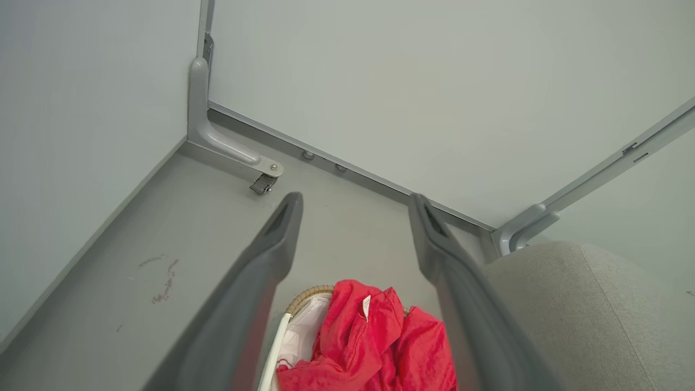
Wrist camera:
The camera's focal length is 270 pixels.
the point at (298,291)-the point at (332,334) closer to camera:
The point at (332,334).
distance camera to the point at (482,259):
87 centimetres.
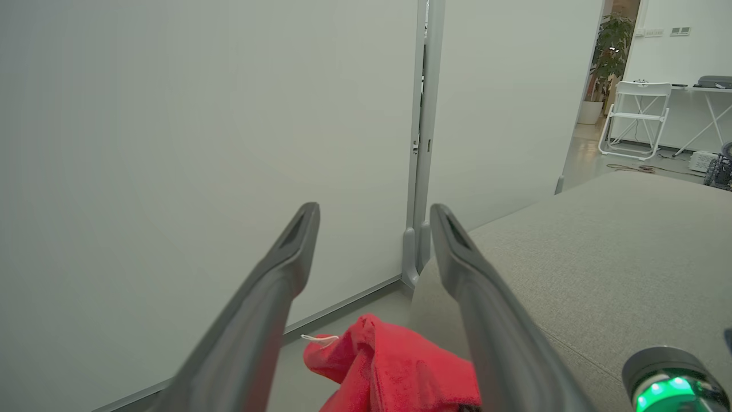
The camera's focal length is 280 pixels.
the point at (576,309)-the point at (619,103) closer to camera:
The point at (576,309).
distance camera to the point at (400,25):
62 centimetres.
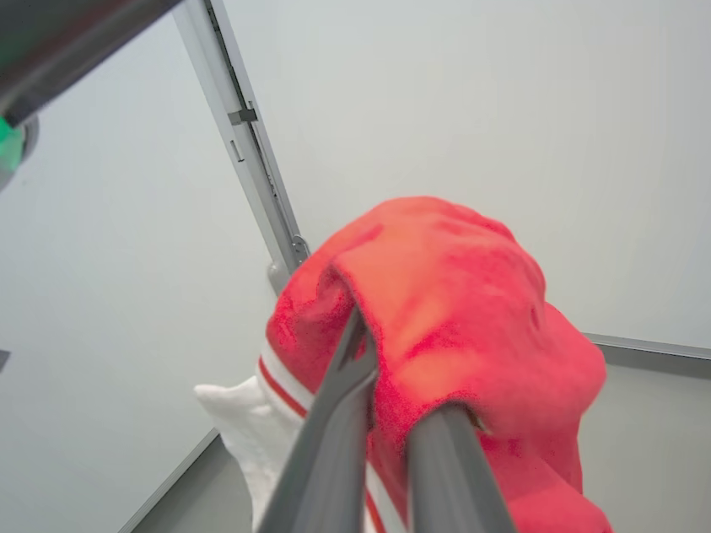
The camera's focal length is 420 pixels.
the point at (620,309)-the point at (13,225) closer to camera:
The point at (13,225).
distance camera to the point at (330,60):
63 centimetres.
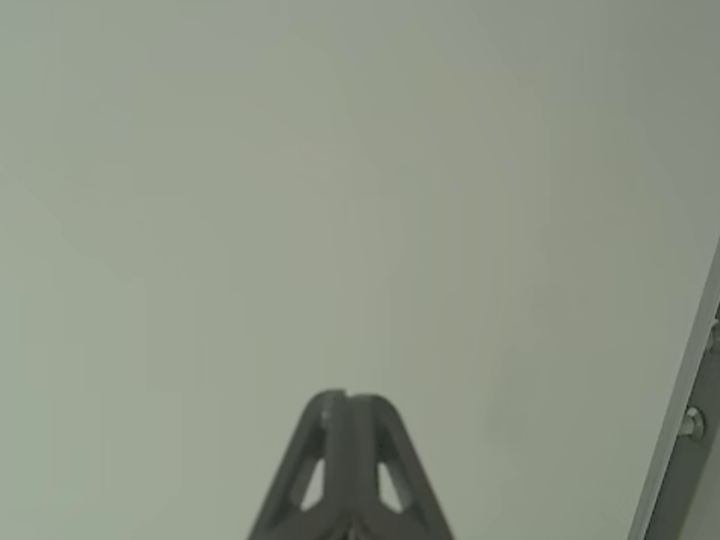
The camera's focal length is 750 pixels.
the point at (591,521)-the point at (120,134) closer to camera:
The point at (120,134).
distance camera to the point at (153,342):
68 centimetres.
